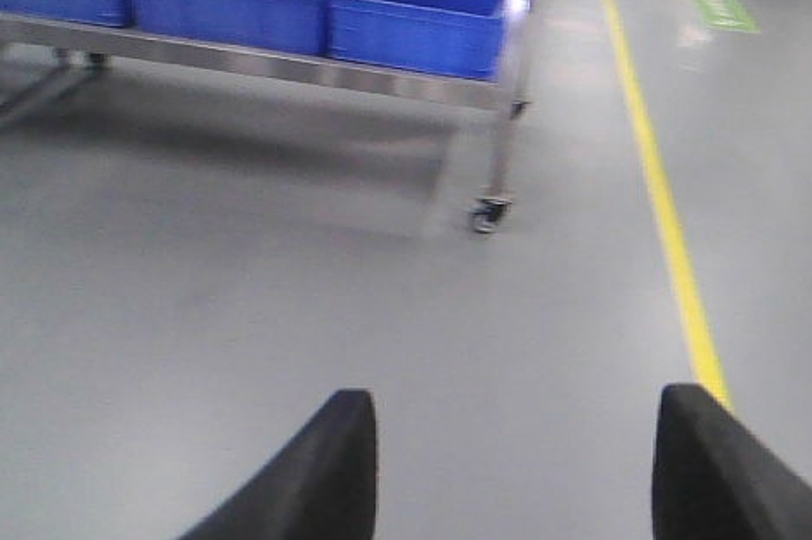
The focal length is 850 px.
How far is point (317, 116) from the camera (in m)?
2.737
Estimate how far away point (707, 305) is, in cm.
204.9
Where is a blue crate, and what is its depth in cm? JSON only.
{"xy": [395, 18], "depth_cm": 204.6}
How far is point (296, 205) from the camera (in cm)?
222.0
